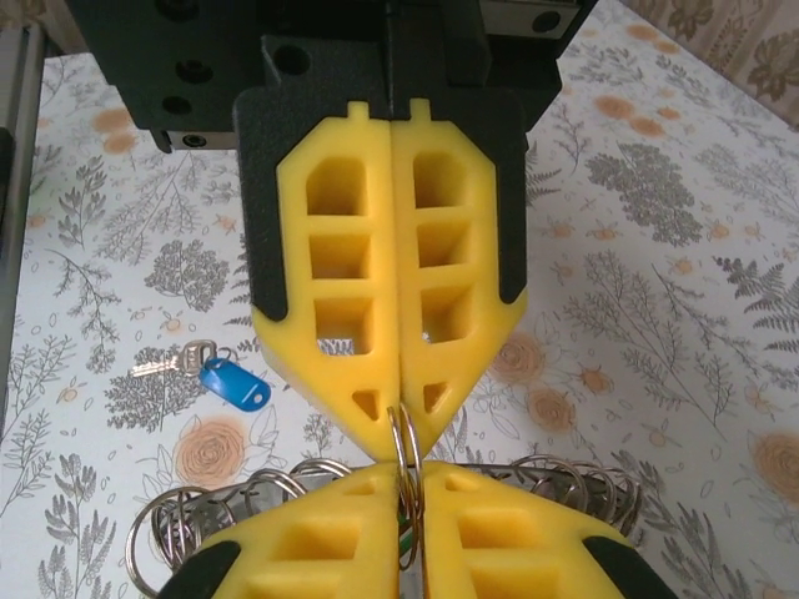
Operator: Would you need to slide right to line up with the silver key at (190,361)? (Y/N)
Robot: N.
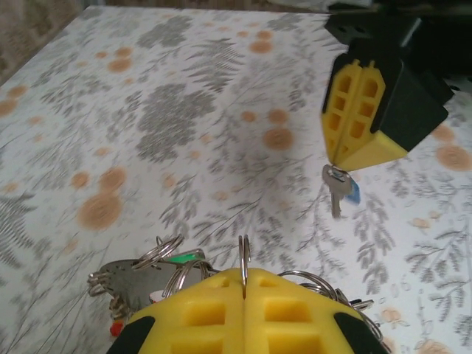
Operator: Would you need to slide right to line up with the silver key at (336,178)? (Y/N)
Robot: Y.
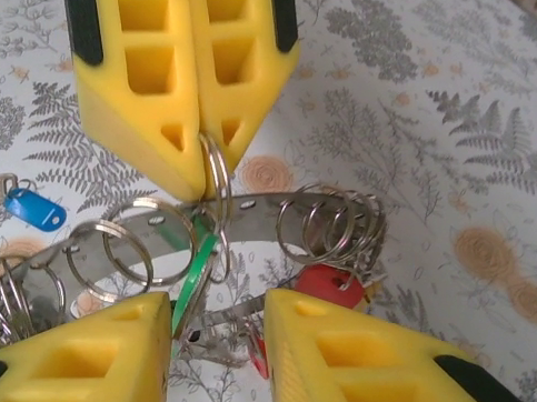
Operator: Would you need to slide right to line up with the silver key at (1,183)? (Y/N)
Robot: N.
